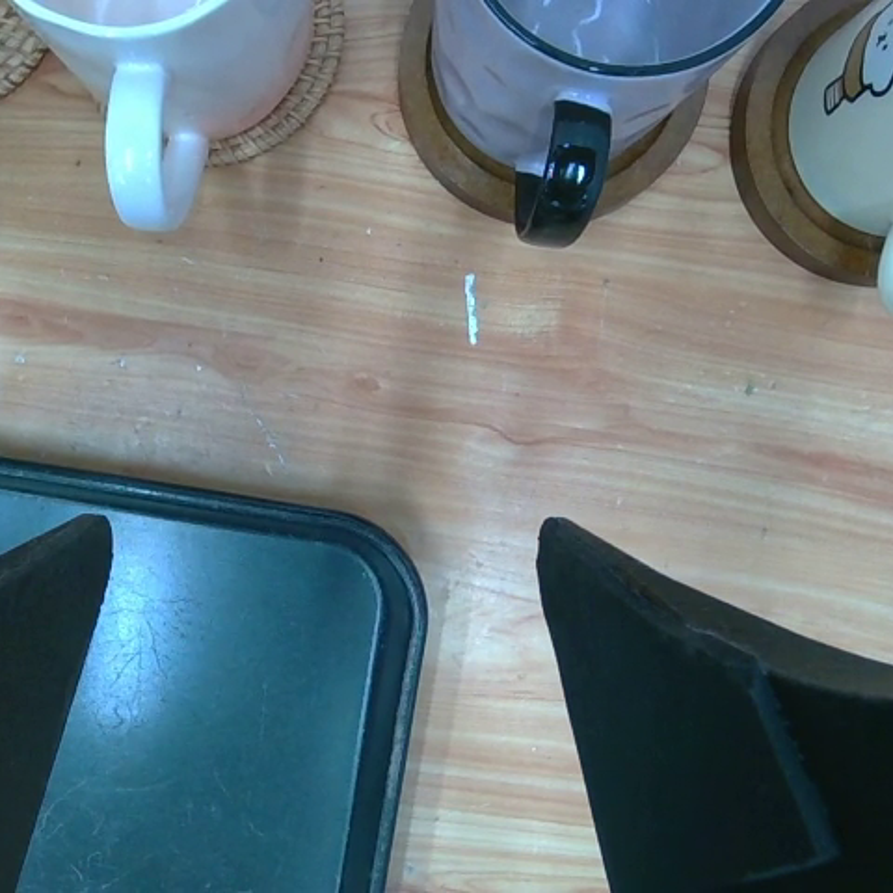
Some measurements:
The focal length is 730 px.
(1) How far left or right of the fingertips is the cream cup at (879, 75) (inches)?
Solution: 6.3 to the right
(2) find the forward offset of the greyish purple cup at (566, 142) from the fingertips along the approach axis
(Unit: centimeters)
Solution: 9.4
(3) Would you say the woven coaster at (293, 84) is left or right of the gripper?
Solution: left
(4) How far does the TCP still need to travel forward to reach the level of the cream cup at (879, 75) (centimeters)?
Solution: 13.6
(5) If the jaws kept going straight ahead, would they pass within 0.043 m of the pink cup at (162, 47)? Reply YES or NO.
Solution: NO
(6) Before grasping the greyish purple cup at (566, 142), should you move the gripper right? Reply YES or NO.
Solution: YES
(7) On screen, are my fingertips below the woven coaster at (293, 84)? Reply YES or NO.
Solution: YES
